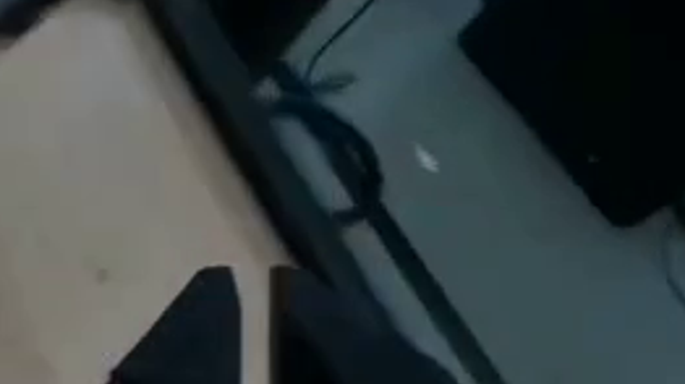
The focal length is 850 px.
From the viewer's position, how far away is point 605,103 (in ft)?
6.583

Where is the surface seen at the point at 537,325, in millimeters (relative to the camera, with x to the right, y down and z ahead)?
(364, 258, 1769)

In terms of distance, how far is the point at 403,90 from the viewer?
1940 millimetres

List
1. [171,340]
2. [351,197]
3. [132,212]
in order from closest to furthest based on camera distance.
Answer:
1. [171,340]
2. [132,212]
3. [351,197]

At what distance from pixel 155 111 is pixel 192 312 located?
0.309 metres

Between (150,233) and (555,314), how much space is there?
5.146 feet

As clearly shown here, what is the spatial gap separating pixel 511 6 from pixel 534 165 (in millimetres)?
370

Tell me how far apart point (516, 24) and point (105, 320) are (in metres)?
1.838

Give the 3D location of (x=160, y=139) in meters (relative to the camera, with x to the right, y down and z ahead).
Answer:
(-0.083, -0.024, 0.377)

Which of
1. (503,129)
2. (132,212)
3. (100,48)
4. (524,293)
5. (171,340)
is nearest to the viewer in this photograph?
(171,340)

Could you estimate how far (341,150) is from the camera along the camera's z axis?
169.6 centimetres

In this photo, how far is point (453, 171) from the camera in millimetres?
1886

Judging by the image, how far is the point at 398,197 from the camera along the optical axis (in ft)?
5.664

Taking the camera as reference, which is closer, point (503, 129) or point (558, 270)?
point (558, 270)

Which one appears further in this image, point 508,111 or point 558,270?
point 508,111

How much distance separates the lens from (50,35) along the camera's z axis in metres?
0.370

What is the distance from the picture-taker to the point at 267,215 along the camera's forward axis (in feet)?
1.282

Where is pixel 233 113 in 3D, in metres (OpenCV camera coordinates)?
(-0.052, -0.036, 0.393)

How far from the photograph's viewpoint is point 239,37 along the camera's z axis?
3.441 ft

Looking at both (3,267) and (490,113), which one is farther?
(490,113)

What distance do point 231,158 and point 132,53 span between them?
0.228ft

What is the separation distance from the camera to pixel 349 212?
1621mm

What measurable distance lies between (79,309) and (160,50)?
15.2cm
